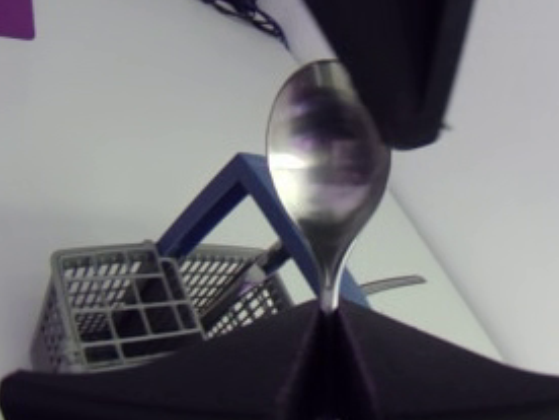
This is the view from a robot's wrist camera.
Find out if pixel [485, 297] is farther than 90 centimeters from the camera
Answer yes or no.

No

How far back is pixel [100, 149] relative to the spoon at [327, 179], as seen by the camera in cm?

Depth difference is 34.0 centimeters.

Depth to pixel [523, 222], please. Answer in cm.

63.7 centimeters or so.

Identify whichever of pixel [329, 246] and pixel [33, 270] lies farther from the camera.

Pixel [33, 270] is more distant.

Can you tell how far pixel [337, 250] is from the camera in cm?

Depth: 10.8 centimeters.

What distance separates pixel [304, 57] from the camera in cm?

Its depth is about 93.5 centimeters.

